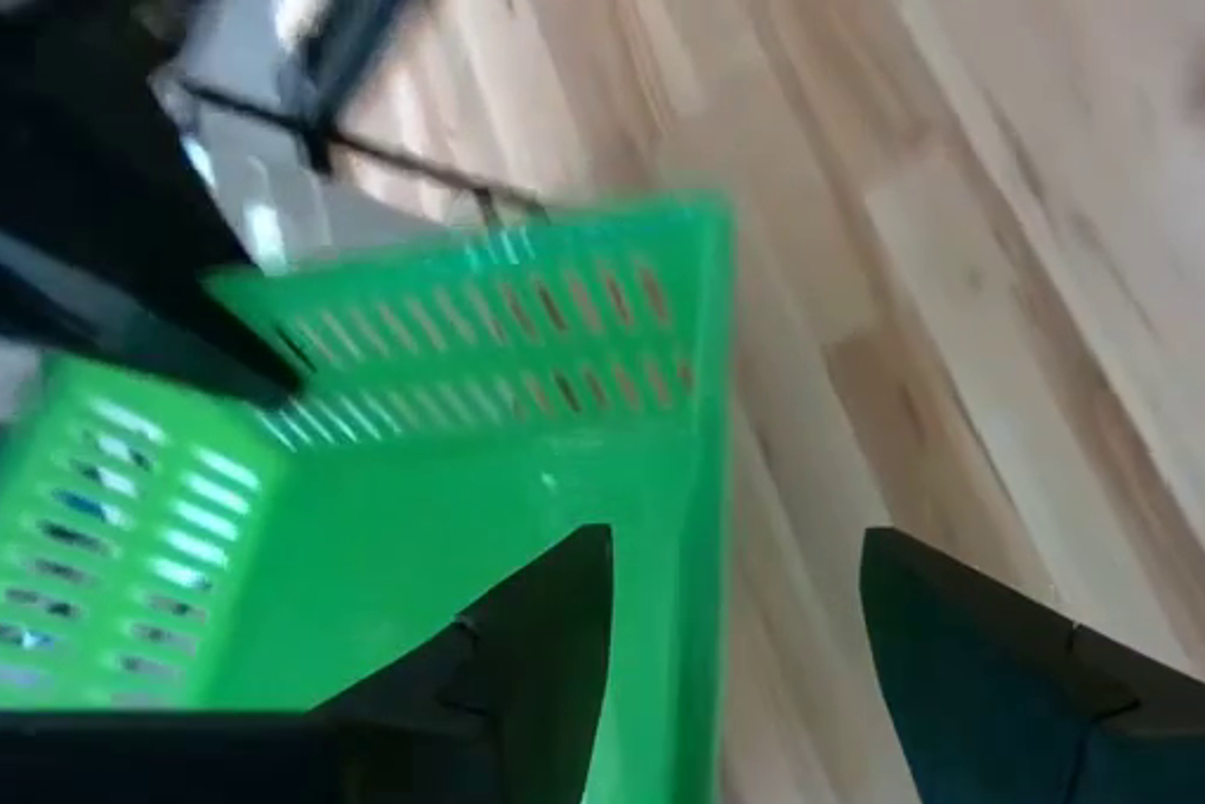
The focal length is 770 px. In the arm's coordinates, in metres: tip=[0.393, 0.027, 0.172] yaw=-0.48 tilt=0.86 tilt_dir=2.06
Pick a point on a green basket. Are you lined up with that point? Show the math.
Green basket: pixel (218, 550)
Where the gripper would land if it went straight down: (1113, 527)
Error right in the picture ≈ -0.193 m
Error up in the picture ≈ -0.006 m
Picture right, in the arm's axes = (cos(yaw), sin(yaw)) = (cos(-0.48), sin(-0.48)) = (0.887, -0.462)
Picture up, in the arm's axes = (-sin(yaw), cos(yaw)) = (0.462, 0.887)
Move = error right × picture right + error up × picture up = -0.193 × (0.887, -0.462) + (-0.006) × (0.462, 0.887) = (-0.174, 0.084) m
Goal = tip + move = (0.393, 0.027) + (-0.174, 0.084) = (0.219, 0.111) m
Distance to move = √((-0.174)² + 0.084²) = 0.193 m
Lined up (within 0.02 m)? 0.193 ≥ 0.02, so no
